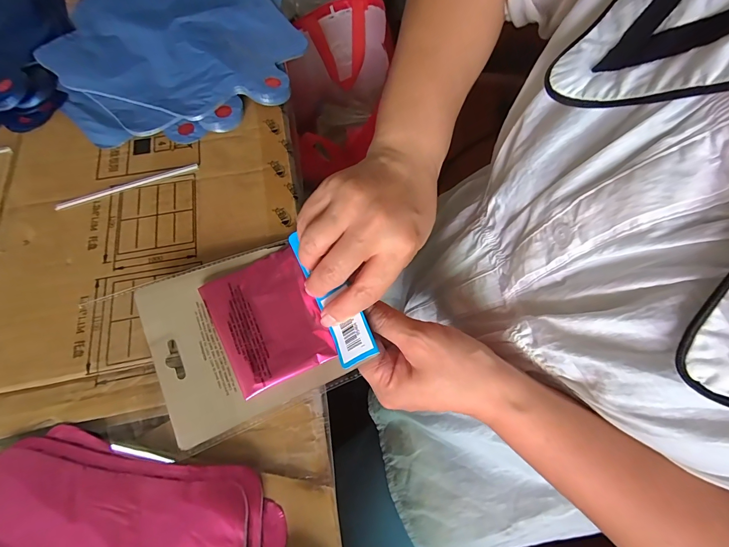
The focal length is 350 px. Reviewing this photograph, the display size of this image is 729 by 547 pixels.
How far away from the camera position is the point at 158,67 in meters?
0.36

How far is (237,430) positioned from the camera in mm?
233

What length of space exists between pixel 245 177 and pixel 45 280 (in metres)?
0.17

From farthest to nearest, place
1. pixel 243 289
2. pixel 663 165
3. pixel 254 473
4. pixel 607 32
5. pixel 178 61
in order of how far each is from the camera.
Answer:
pixel 178 61 → pixel 243 289 → pixel 254 473 → pixel 607 32 → pixel 663 165

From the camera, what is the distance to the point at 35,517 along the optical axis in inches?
8.16

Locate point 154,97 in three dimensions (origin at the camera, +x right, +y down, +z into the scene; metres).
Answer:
(-0.204, -0.171, 0.343)

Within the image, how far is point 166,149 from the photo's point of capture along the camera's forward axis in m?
0.33

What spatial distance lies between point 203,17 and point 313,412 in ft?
1.42

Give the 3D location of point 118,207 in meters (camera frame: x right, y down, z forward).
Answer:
(-0.211, -0.056, 0.302)

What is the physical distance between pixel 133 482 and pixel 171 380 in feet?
0.20

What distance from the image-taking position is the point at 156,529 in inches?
7.95

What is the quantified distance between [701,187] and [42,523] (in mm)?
379

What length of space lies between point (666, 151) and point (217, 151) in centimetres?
32.6

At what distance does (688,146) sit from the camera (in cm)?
15.0

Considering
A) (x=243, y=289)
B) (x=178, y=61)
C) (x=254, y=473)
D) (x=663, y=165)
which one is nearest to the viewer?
(x=663, y=165)

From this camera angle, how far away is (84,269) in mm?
278

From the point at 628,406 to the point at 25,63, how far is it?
0.58 metres

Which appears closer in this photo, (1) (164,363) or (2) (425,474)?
(1) (164,363)

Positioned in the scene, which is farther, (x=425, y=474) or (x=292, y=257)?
(x=425, y=474)

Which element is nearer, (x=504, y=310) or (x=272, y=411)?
(x=272, y=411)

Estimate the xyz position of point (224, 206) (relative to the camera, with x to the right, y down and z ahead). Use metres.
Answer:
(-0.121, -0.058, 0.305)

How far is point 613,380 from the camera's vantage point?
179 mm

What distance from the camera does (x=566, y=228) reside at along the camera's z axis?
7.65 inches
